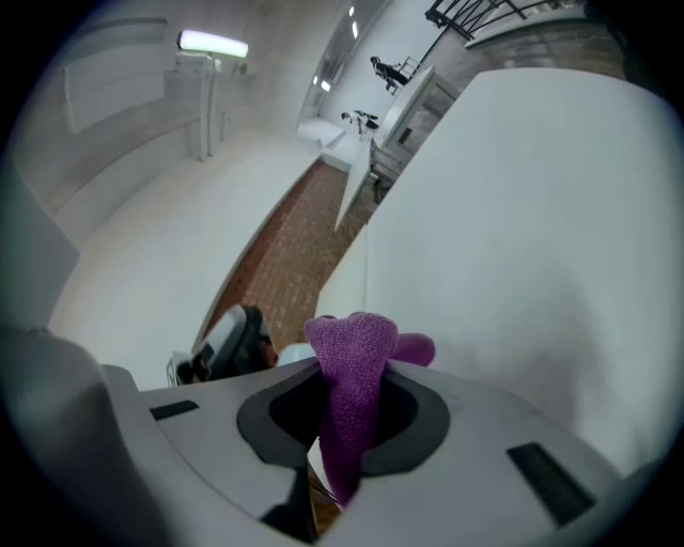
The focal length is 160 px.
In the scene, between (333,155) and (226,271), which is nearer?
(226,271)

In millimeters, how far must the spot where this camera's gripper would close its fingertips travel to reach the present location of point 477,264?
191

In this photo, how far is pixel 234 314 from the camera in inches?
5.22

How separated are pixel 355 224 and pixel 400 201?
181.2 centimetres

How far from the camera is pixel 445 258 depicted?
220 mm

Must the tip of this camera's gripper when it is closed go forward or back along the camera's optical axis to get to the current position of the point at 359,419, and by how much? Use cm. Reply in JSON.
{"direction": "back", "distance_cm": 3.9}

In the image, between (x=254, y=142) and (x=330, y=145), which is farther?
(x=330, y=145)

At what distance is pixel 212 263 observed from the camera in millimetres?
1004

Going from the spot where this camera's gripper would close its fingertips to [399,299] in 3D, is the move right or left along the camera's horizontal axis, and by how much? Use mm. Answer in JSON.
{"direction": "right", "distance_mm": 105}

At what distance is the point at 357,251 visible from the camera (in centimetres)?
57.1

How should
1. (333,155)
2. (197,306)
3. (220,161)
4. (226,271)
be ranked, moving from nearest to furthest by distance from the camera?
(197,306) < (226,271) < (220,161) < (333,155)

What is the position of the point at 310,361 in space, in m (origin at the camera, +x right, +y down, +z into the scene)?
(-0.020, 0.048, 0.084)

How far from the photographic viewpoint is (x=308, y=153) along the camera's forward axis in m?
2.49

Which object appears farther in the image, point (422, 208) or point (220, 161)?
point (220, 161)

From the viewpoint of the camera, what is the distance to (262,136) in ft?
7.27

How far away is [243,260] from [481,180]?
151.8cm

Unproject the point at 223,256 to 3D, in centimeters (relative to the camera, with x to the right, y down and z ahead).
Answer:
(-94.3, -15.9, 106.7)

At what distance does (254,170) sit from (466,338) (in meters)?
2.49

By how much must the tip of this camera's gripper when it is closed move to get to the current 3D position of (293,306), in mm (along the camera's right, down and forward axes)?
(-415, 175, 1136)

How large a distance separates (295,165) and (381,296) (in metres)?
2.62

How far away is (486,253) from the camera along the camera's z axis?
15.6 cm

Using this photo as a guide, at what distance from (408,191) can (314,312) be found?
112.8 cm

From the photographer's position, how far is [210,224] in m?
1.12

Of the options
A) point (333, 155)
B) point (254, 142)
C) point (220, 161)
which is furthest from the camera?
point (333, 155)

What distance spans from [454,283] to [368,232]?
39.7 centimetres

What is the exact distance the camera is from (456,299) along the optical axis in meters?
0.18

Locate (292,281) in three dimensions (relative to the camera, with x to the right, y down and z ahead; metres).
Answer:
(-0.464, 0.034, 1.345)
